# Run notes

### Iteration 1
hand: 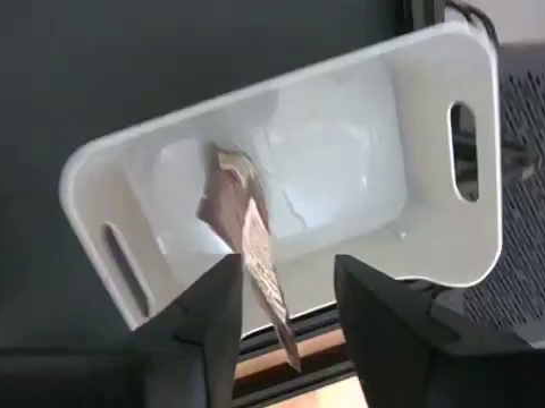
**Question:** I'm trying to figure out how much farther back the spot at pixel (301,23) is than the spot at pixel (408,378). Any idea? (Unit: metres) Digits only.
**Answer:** 0.149

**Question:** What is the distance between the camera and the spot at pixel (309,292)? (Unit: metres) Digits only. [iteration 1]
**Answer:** 0.240

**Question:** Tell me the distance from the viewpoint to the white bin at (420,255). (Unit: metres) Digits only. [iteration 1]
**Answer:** 0.238


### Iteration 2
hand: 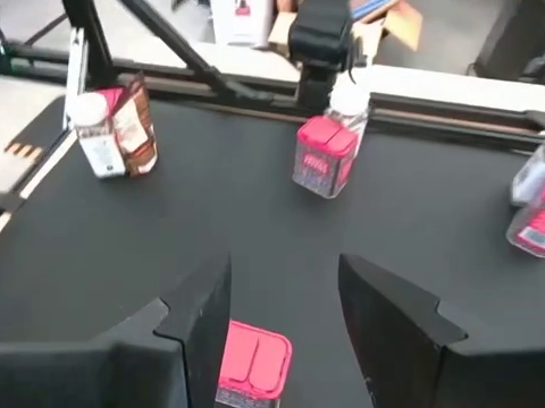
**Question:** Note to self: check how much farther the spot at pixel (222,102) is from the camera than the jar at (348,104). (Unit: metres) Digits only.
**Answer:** 0.156

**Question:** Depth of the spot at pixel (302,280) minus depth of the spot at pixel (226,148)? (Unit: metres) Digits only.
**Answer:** -0.132

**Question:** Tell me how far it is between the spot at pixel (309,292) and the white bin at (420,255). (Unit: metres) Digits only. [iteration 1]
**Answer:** 0.074

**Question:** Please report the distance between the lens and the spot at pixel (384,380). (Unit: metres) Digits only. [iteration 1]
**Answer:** 0.078

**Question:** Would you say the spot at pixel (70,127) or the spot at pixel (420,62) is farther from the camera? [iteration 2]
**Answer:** spot at pixel (420,62)

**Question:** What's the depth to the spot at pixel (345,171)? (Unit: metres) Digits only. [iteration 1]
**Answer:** 0.258

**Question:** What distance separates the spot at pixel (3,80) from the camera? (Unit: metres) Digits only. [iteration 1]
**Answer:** 0.194

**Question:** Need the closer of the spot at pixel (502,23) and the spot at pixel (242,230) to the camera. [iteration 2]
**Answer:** spot at pixel (242,230)

